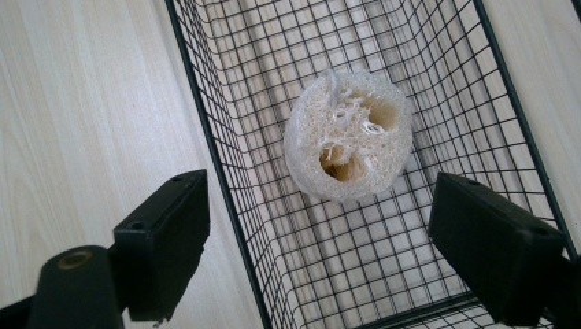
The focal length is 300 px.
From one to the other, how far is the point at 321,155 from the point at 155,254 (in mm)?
89

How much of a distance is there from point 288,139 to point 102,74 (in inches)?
6.92

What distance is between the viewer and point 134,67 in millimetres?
228

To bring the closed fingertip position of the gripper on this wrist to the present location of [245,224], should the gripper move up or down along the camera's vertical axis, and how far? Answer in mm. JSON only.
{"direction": "down", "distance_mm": 36}

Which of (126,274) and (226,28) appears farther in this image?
(226,28)

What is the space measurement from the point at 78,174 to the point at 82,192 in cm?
1.4

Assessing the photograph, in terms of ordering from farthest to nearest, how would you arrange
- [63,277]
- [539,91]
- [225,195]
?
[539,91], [225,195], [63,277]

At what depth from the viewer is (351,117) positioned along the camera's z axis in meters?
0.14

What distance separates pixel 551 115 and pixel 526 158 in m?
0.04

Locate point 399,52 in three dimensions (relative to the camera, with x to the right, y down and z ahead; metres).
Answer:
(0.081, -0.083, 0.220)

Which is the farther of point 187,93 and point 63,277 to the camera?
point 187,93

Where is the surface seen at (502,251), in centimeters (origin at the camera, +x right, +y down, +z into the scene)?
(4.8, 2.0, 6.7)

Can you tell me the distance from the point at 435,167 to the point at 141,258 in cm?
20.6

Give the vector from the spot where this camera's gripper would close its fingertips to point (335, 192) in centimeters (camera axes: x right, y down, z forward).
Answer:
(1.2, 0.7, 2.7)

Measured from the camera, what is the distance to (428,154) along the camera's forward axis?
0.709 ft

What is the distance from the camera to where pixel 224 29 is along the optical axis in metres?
0.23

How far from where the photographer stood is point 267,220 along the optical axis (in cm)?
21.9

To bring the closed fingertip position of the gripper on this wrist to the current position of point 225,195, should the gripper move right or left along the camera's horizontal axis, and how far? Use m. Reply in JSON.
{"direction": "left", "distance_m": 0.039}

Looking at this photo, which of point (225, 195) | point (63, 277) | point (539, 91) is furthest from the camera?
point (539, 91)

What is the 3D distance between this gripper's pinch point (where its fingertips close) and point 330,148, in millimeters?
32

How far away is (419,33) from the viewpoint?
22.1 cm

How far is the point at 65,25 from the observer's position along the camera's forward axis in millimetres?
232

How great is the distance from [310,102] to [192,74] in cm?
5.9

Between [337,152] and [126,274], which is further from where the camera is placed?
[337,152]

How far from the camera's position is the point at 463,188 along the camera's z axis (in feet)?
0.27

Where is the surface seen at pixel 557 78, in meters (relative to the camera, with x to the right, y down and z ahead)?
(0.194, -0.062, 0.215)

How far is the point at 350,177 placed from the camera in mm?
143
